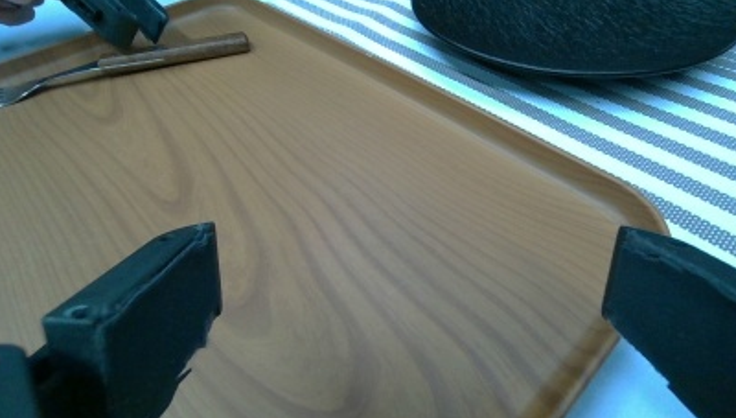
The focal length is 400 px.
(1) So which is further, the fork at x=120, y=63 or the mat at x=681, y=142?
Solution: fork
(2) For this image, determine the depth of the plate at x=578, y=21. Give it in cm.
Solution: 27.9
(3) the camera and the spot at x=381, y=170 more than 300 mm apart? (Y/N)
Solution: N
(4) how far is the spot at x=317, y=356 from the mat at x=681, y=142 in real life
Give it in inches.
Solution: 8.2
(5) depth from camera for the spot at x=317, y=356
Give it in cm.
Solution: 13.8
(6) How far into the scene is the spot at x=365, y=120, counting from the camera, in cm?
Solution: 22.4
